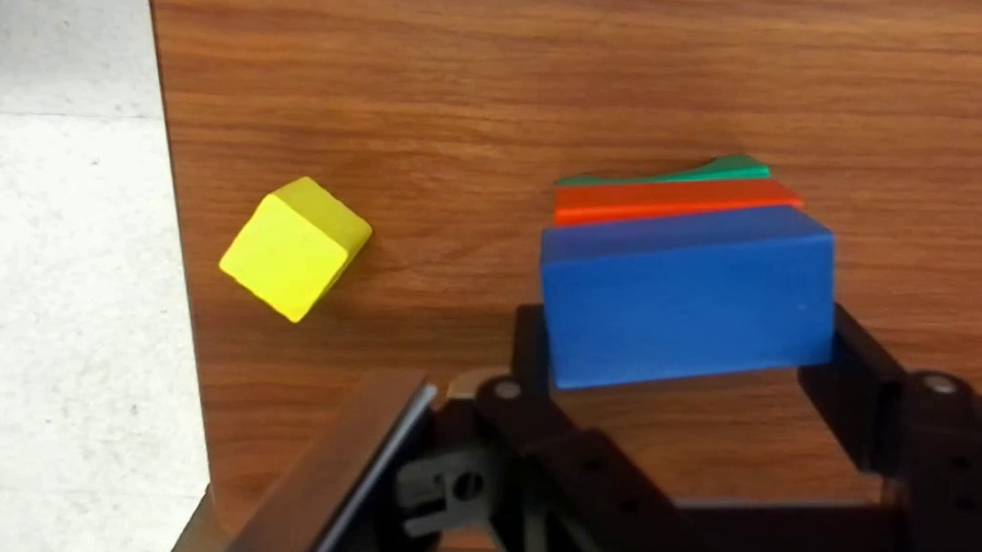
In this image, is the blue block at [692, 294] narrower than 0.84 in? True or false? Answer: False.
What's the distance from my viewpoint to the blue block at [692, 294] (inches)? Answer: 5.9
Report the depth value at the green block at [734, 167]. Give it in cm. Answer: 21.4
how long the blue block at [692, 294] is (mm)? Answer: 61
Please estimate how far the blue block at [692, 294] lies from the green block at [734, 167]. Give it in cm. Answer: 7.9
